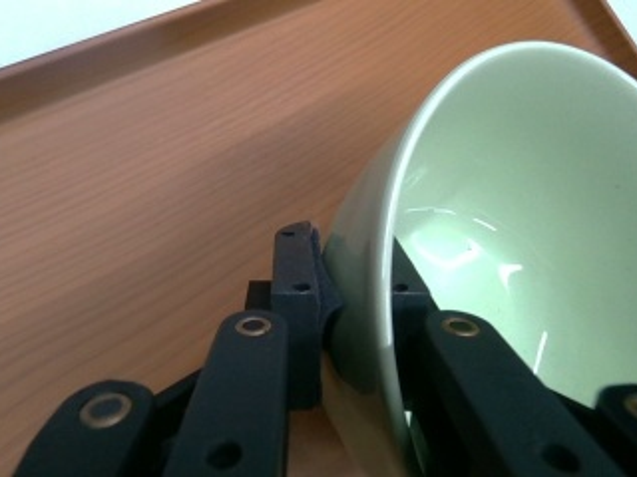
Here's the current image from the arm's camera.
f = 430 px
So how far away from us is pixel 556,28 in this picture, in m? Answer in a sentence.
The distance from the camera to pixel 556,28 is 0.224 metres.
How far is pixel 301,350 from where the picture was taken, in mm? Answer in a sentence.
From the lens, pixel 301,350 is about 79 millimetres away.
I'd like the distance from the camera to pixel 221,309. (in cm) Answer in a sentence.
The camera sees pixel 221,309 at a depth of 12.6 centimetres.
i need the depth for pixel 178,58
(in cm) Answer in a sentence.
Measured from the camera, pixel 178,58 is 13.9 centimetres away.
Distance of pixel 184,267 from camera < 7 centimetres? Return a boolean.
false
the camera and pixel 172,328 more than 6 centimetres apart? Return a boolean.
true
